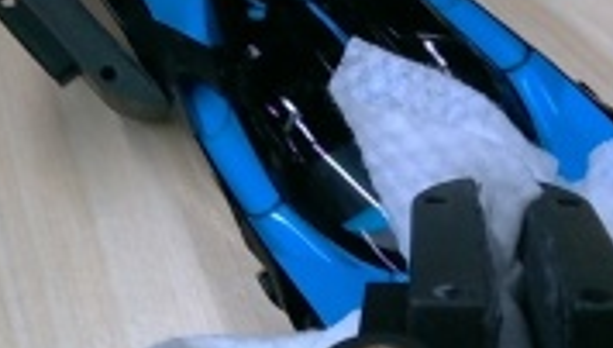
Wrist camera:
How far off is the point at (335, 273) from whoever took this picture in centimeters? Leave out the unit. 12.2
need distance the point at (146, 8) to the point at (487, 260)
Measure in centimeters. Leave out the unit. 11.5
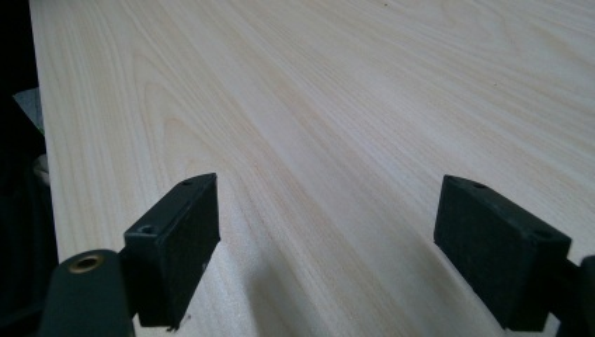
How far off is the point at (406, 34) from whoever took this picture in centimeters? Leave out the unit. 17.6
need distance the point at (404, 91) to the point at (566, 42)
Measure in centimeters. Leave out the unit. 8.3
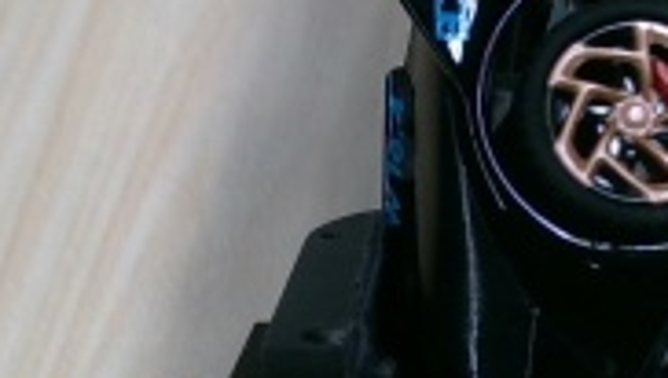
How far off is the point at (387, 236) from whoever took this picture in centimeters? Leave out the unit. 8.7
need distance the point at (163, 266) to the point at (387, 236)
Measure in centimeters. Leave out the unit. 7.4
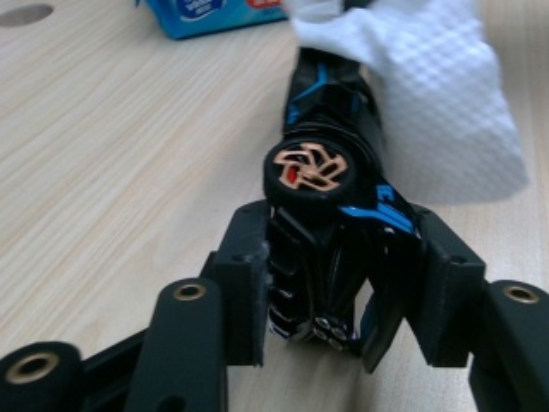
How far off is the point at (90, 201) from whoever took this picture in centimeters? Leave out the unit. 18.3
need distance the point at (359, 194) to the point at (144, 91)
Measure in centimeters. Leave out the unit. 20.3
